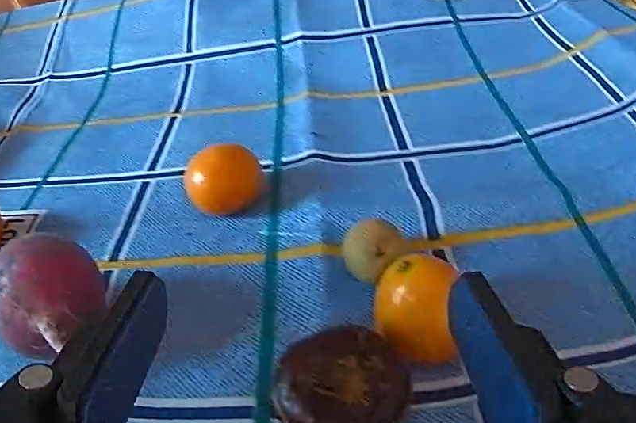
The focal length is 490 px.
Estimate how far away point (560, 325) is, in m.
0.167
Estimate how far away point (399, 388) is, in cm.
13.4
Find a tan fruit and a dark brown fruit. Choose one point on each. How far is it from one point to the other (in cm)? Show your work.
Tan fruit: at (376, 243), depth ≈ 19.4 cm
Dark brown fruit: at (340, 386), depth ≈ 13.1 cm
Gap in the image plane ≈ 3.7 cm
Depth gap = 19.4 - 13.1 = 6.3 cm
Distance = √(gap in the image plane² + depth gap²) = √(3.7² + 6.3²) = 7.3 cm
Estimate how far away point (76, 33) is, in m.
0.438
